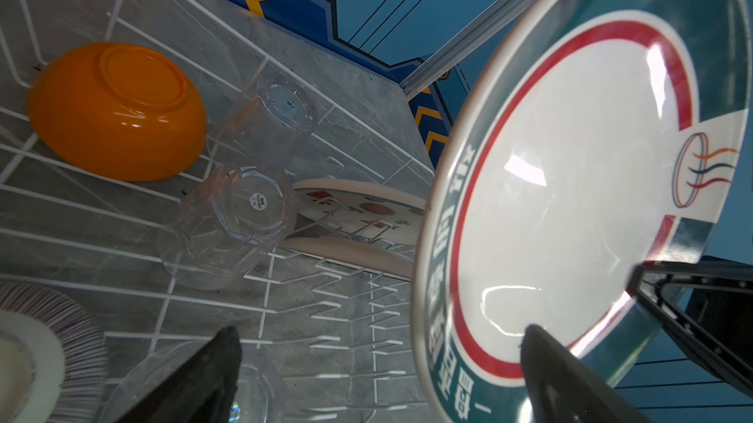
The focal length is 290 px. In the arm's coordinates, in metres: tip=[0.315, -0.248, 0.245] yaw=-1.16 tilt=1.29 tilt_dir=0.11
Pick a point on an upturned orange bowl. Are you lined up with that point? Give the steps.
Upturned orange bowl: pixel (116, 111)
Where the gripper would land if lowered vertically: (380, 344)
Offset right in the image ≈ -0.112 m
Offset up in the image ≈ 0.149 m
Image right, in the arm's axes = (cos(yaw), sin(yaw)) = (cos(-1.16), sin(-1.16)) = (0.399, -0.917)
Image up, in the arm's axes = (-sin(yaw), cos(yaw)) = (0.917, 0.399)
Move = offset right * image right + offset up * image up = -0.112 * (0.399, -0.917) + 0.149 * (0.917, 0.399) = (0.092, 0.162) m
New position = tip + move = (0.315, -0.248) + (0.092, 0.162) = (0.407, -0.086) m
Distance to move = sqrt(0.092^2 + 0.162^2) = 0.186 m
Lined up (within 0.02 m)? 0.186 >= 0.02, so no
